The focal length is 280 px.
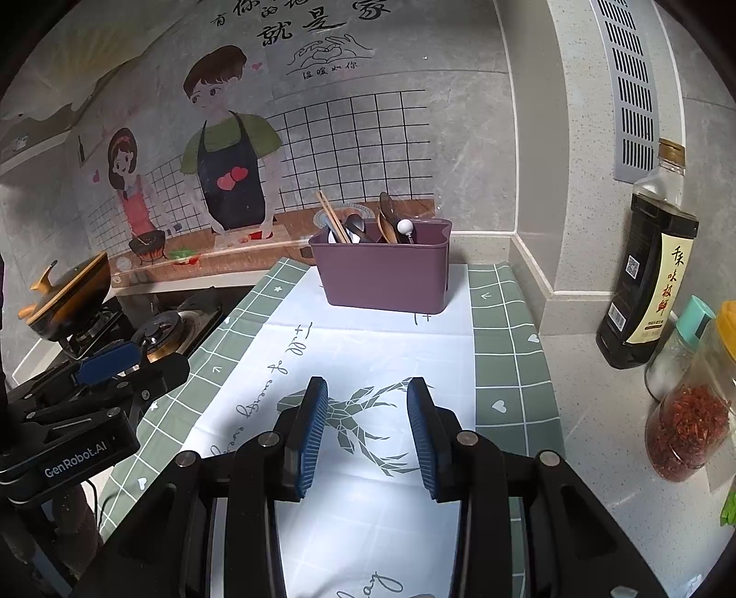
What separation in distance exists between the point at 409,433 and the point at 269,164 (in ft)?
1.63

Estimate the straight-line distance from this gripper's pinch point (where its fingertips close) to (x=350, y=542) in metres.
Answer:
0.14

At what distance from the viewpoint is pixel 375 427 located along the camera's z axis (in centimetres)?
25.4

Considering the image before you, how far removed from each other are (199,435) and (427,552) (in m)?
0.26

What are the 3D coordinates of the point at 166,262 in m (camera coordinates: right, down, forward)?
(-0.564, -0.141, 0.643)

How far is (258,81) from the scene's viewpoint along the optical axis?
0.35 m

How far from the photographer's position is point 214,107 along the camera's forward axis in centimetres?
38.7

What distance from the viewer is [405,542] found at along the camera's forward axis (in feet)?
0.52

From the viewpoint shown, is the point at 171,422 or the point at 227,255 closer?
the point at 171,422

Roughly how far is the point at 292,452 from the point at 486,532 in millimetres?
56

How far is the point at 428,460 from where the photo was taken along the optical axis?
0.08 meters

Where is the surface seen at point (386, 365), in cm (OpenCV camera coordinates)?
(2.3, 6.0, 31.9)

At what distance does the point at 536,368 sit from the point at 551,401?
0.05m

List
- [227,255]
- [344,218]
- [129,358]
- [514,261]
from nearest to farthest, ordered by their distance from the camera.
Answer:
[129,358], [514,261], [344,218], [227,255]

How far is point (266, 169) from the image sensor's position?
46.3 centimetres

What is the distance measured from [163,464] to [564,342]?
50.3 cm

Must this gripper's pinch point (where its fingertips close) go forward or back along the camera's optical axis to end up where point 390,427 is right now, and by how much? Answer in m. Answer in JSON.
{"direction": "forward", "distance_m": 0.122}

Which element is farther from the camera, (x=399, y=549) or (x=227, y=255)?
(x=227, y=255)

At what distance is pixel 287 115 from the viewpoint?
393mm

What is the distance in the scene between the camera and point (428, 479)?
7.3 cm

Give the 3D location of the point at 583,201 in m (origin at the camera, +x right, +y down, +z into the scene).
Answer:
(0.232, -0.119, 0.220)

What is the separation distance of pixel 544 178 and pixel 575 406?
0.28 meters

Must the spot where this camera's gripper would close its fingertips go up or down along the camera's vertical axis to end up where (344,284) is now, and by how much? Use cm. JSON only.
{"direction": "up", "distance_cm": 7.7}

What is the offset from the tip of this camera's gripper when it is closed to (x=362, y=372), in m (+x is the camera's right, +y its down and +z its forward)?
(-0.006, 0.031, 0.185)

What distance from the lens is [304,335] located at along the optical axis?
15.02 inches

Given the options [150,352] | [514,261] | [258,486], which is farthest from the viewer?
[514,261]

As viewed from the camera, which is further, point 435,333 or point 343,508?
point 435,333
